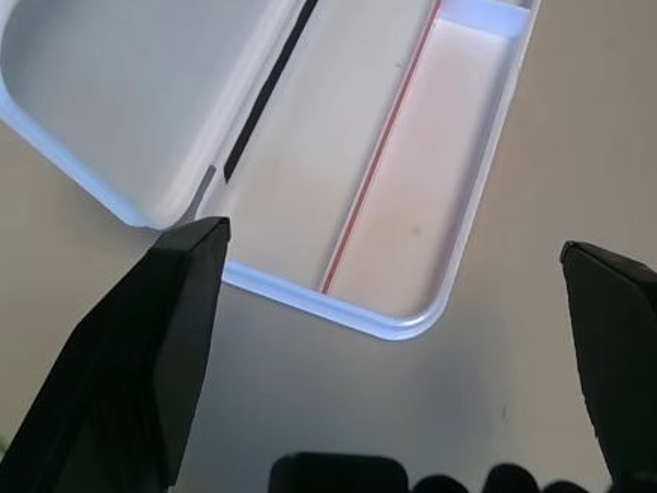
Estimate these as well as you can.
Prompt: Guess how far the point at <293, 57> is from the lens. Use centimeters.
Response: Close to 23.0 centimeters.

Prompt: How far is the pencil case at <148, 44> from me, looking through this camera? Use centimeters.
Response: Roughly 16.9 centimeters from the viewpoint.

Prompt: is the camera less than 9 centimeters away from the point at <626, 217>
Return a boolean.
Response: false

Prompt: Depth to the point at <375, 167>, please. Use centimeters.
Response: It's roughly 21.2 centimeters from the lens.

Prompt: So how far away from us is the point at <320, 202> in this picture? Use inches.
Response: I'd estimate 8.2 inches.

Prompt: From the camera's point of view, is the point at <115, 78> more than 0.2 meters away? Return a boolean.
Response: false

